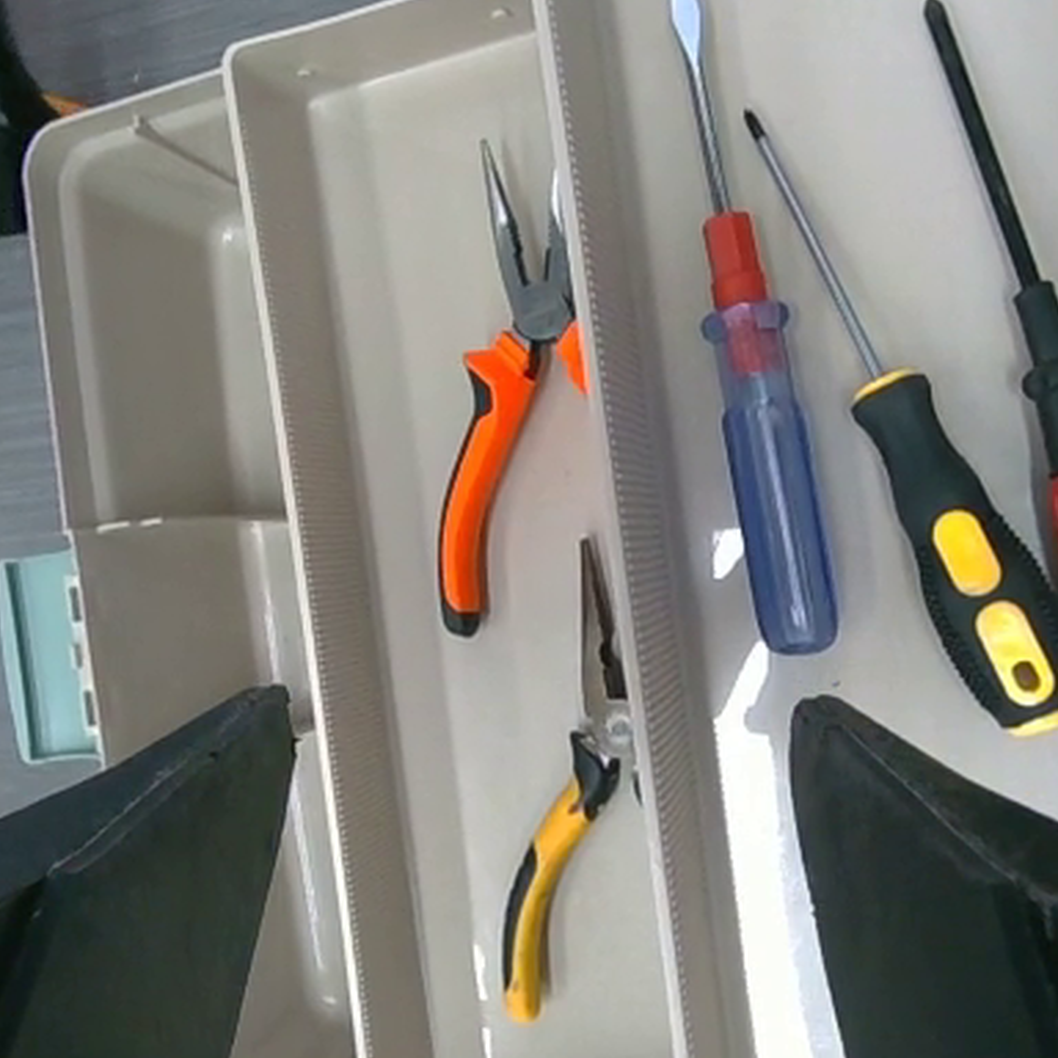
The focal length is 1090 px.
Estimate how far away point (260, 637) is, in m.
0.525
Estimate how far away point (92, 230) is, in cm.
45.3
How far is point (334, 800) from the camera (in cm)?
33.7
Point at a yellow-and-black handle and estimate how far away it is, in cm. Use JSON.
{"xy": [998, 618], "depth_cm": 22.9}
